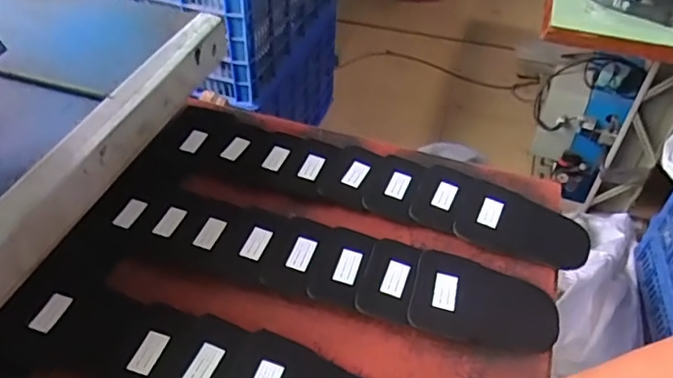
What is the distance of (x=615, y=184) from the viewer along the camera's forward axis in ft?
5.12

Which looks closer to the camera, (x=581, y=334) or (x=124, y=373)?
(x=124, y=373)

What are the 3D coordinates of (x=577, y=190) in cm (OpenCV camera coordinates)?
(69.9, 0.3, 163.4)

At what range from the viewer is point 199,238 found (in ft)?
1.93

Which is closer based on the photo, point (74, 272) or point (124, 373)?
point (124, 373)

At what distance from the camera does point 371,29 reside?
2.46 m

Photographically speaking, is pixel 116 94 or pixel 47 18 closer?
pixel 116 94

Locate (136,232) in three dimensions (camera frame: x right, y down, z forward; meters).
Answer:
(-0.211, 0.046, 0.593)

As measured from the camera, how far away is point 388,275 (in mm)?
555

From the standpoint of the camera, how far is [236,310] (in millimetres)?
531

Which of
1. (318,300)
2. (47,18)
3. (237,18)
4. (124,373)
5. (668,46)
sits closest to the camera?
(124,373)

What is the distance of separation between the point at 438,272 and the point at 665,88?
108.3cm

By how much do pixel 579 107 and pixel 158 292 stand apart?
1330mm

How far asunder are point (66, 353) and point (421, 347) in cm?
31.7

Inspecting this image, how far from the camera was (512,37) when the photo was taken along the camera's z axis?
223.9 cm

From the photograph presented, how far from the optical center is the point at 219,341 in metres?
0.51

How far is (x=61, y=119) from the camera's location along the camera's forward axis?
1.771 ft

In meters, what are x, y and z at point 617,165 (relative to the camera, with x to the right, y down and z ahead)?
(0.760, -0.063, 1.520)

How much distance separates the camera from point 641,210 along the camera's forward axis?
162.6 centimetres

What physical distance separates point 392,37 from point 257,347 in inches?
82.63

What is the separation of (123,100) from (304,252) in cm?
23.4

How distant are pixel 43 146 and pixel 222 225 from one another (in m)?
0.19

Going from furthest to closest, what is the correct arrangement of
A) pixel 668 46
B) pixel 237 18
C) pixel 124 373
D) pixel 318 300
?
pixel 237 18, pixel 668 46, pixel 318 300, pixel 124 373
